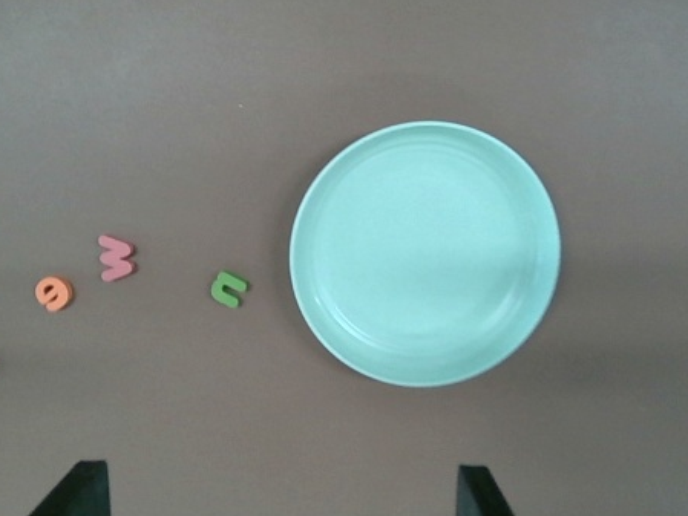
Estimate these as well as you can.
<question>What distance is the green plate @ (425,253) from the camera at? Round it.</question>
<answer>46 cm.</answer>
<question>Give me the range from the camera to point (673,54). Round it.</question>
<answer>44 cm.</answer>
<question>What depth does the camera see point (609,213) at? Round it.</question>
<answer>46 cm.</answer>
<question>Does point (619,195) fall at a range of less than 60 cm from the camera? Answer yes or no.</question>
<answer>Yes.</answer>
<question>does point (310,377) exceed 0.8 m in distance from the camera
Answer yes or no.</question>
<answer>No.</answer>
